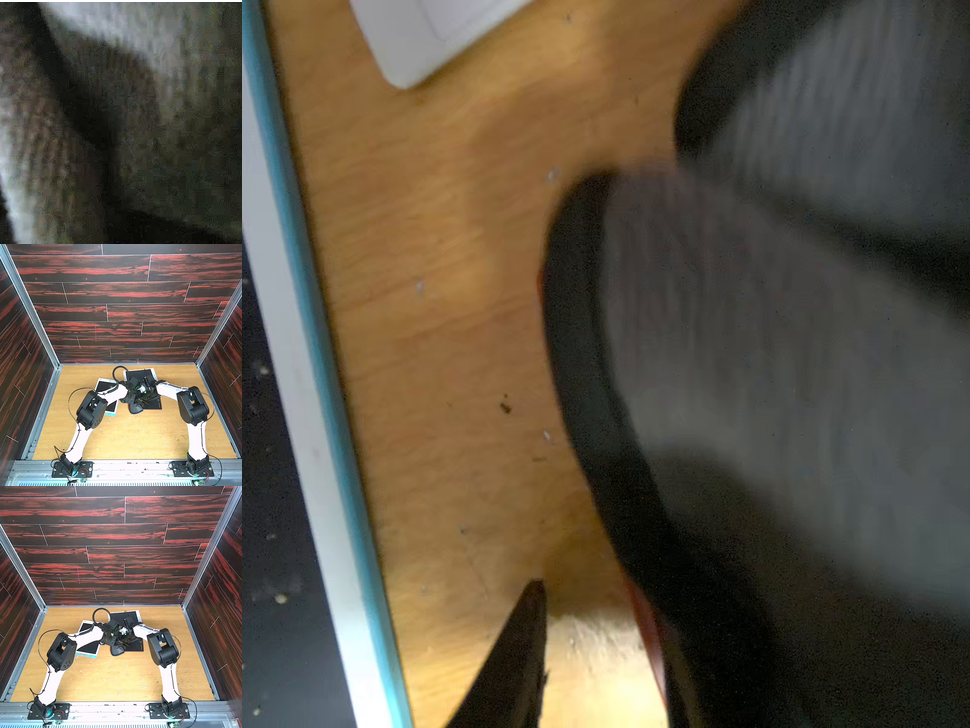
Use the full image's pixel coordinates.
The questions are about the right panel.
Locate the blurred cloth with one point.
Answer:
[819, 377]

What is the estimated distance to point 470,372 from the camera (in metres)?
0.09

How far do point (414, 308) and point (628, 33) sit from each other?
2.57 inches

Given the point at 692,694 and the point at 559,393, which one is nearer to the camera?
the point at 692,694

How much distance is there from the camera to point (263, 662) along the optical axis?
0.310 feet

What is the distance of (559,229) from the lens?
0.08m

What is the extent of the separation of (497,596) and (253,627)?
60mm

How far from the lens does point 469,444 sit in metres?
0.09

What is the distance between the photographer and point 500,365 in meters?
0.09

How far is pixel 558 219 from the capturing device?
83mm

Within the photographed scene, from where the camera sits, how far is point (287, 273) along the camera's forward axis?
3.29 inches

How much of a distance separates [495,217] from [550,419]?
1.59 inches

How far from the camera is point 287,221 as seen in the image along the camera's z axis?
0.08m

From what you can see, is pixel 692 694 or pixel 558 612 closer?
pixel 692 694

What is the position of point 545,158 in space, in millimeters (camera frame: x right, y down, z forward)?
(-12, -38, 81)

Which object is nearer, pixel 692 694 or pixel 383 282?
pixel 692 694

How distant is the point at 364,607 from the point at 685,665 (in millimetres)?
72

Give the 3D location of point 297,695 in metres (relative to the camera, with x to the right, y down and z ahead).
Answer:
(-0.075, 0.075, 0.095)
